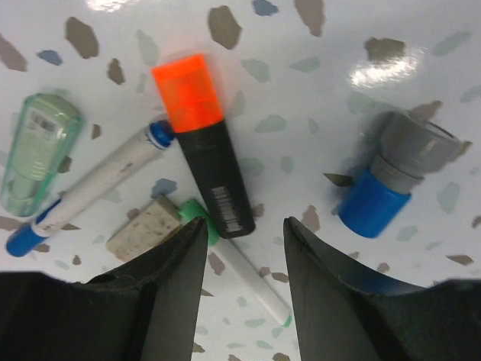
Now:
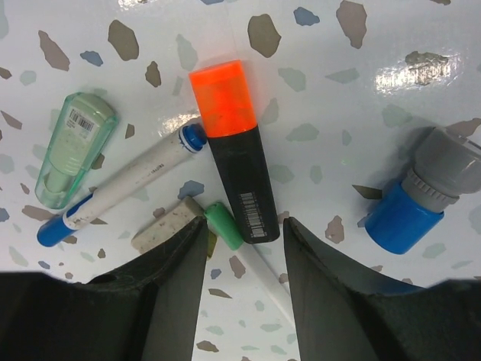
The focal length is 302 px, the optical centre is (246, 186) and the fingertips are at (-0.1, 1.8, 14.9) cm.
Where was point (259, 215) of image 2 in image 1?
[233, 209]
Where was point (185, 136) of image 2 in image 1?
[152, 133]
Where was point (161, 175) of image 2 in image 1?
[131, 174]
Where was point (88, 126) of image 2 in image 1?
[50, 127]
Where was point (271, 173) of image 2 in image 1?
[242, 165]
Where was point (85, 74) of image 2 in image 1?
[44, 74]
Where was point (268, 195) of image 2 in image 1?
[240, 188]
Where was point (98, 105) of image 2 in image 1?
[60, 106]
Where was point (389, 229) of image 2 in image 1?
[362, 215]
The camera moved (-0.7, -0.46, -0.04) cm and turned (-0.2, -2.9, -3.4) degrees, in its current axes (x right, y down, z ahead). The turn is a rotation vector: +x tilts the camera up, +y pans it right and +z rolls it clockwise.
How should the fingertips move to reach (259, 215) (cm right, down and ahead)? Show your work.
Same point in image 1: (233, 209)
Lens distortion: small
Corrected for the turn = (233, 209) rotated by (0.2, 2.9, 3.4) degrees = (247, 208)
Disparity in x = 247 - 259 = -12 px
Pixels from centre = 247 - 246 = 1 px
Depth = (focal length * move right - pixels from centre * move ahead) / disparity = (302 * (-0.7) - 1 * (-0.04)) / (-12) = (-211.4 - (-0.04)) / (-12) = -211.36 / (-12) = 17.6 cm
Right of the camera = (x - centre x) * depth / focal length = (259 - 246) * 17.6 / 302 = 0.8 cm
Down from the camera = (y - centre y) * depth / focal length = (215 - 186) * 17.6 / 302 = 1.7 cm
From the fingertips = (right, down, depth) - fingertips = (0.8, 1.7, 17.6) - (-0.1, 1.8, 14.9) = (0.9, -0.1, 2.7) cm
Would the fingertips close on that exact spot? no
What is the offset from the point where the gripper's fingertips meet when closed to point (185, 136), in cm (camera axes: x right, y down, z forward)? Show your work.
Same point in image 1: (152, 133)
Lens distortion: small
Corrected for the turn = (152, 133) rotated by (0.2, 2.9, 3.4) degrees = (172, 128)
Disparity in x = 172 - 185 = -13 px
Pixels from centre = 172 - 246 = -74 px
Depth = (focal length * move right - pixels from centre * move ahead) / disparity = (302 * (-0.7) - (-74) * (-0.04)) / (-13) = (-211.4 - 2.96) / (-13) = -214.36 / (-13) = 16.5 cm
Right of the camera = (x - centre x) * depth / focal length = (185 - 246) * 16.5 / 302 = -3.3 cm
Down from the camera = (y - centre y) * depth / focal length = (136 - 186) * 16.5 / 302 = -2.7 cm
From the fingertips = (right, down, depth) - fingertips = (-3.3, -2.7, 16.5) - (-0.1, 1.8, 14.9) = (-3.2, -4.5, 1.6) cm
Would the fingertips close on that exact spot? no
